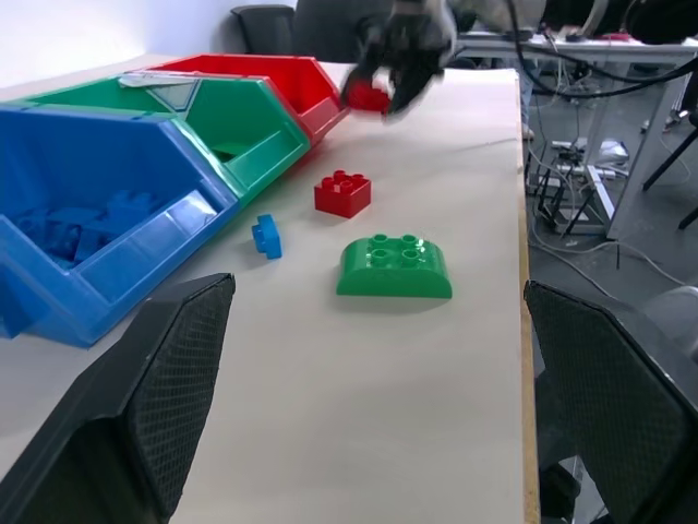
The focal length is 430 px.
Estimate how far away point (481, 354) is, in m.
0.20
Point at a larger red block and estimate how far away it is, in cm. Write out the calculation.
Position in the image: (343, 195)
Endpoints: (314, 188), (370, 199)
Size in the image = √((370 − 314)² + (199 − 188)²) = 57 px
True size ≈ 4.3 cm
Distance = focal length × true size / size in the image = 430 × 4.3 / 57 = 32.4 cm
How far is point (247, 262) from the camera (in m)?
0.27
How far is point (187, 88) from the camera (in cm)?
36.7
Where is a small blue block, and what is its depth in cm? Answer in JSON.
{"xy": [265, 234], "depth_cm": 27.0}
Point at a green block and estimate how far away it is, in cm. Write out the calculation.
Position in the image: (382, 266)
Endpoints: (341, 263), (445, 267)
Size in the image = √((445 − 341)² + (267 − 263)²) = 104 px
True size ≈ 5.8 cm
Distance = focal length × true size / size in the image = 430 × 5.8 / 104 = 24.0 cm
